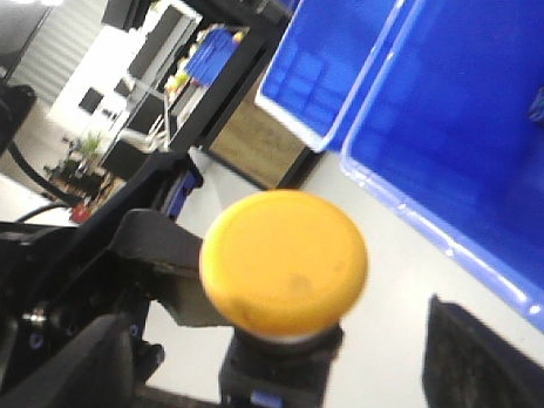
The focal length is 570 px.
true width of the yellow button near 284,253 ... 37mm
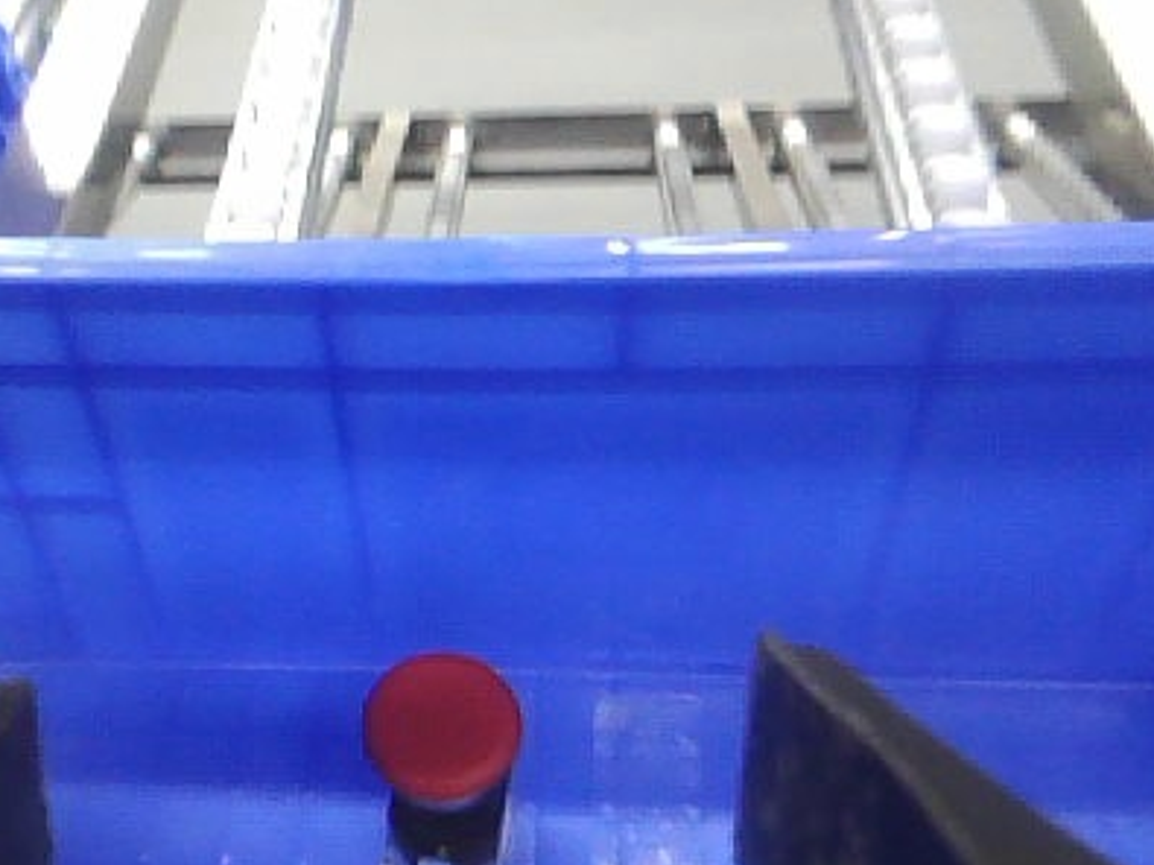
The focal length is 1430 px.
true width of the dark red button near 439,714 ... 36mm
